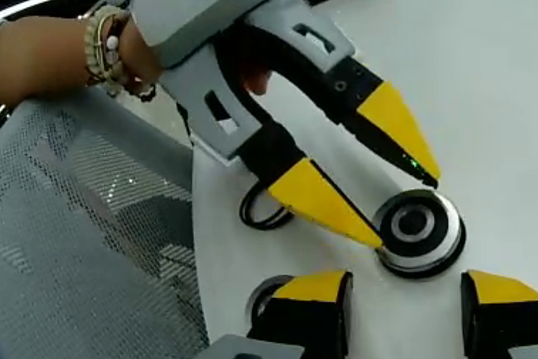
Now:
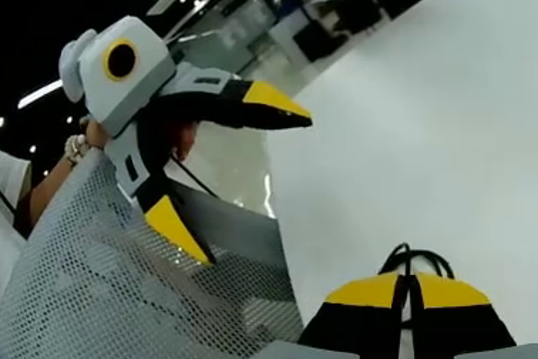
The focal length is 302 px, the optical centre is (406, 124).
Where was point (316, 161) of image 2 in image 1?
hidden
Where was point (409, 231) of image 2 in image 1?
hidden
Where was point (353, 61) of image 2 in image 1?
hidden
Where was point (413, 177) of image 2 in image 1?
[299, 123]
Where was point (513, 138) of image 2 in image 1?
hidden
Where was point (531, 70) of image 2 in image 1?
[420, 57]
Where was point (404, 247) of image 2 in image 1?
hidden
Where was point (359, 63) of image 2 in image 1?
hidden
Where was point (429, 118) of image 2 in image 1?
hidden
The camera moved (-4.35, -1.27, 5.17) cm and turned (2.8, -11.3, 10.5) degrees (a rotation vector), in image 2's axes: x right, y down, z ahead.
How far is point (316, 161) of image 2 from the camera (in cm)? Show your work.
Same point in image 1: hidden, so can't triangulate
Depth ≈ 28.4 cm
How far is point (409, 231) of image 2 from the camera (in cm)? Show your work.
Same point in image 1: hidden, so can't triangulate
Depth ≈ 17.1 cm
